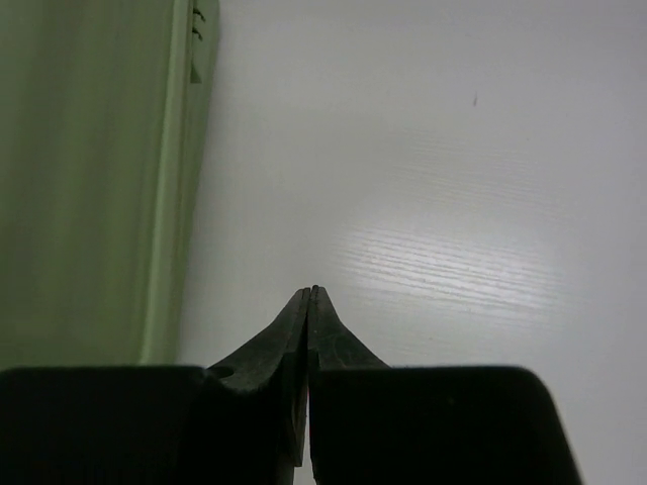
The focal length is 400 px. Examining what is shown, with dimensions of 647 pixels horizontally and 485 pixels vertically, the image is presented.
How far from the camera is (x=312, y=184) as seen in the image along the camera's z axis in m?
0.354

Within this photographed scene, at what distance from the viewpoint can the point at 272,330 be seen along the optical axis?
0.103 meters

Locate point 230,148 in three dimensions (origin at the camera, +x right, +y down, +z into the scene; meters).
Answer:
(-0.087, -0.090, 0.368)

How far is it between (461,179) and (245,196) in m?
0.189

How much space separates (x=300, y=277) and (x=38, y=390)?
29.8 centimetres

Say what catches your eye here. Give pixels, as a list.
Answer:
- shell (92,182)

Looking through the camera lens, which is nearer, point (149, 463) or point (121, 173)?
point (149, 463)

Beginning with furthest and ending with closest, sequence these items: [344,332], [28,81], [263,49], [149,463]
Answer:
1. [263,49]
2. [28,81]
3. [344,332]
4. [149,463]

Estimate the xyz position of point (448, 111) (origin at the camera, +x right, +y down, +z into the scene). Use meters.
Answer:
(0.112, -0.122, 0.363)

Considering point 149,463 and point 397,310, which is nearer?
point 149,463

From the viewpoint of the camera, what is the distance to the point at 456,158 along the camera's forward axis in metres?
0.348

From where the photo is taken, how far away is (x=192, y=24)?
0.361 metres

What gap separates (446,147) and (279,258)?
0.176 meters

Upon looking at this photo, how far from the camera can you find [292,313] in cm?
11.6

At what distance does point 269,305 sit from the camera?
0.326 m

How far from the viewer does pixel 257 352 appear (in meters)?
0.089

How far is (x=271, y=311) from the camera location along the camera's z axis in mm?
324

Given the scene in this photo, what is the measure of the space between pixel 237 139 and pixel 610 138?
13.01 inches
